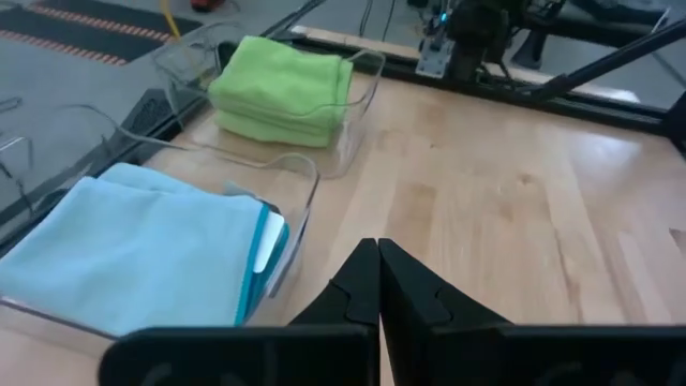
Q: Is the green cloth near (280, 87) or is the towel near (134, 261) the farther one from the camera? Answer in a sentence.
A: Of the green cloth near (280, 87) and the towel near (134, 261), the camera is farther from the green cloth.
Q: The green cloth near (280, 87) width? Tell me briefly.
A: In reality, the green cloth near (280, 87) is 16.6 cm wide.
Q: How far would I have to move to get from the towel near (134, 261) to the green cloth near (280, 87) in a straight line? Answer in a sentence.
A: distance from the towel near (134, 261) to the green cloth near (280, 87) is roughly 25.8 cm
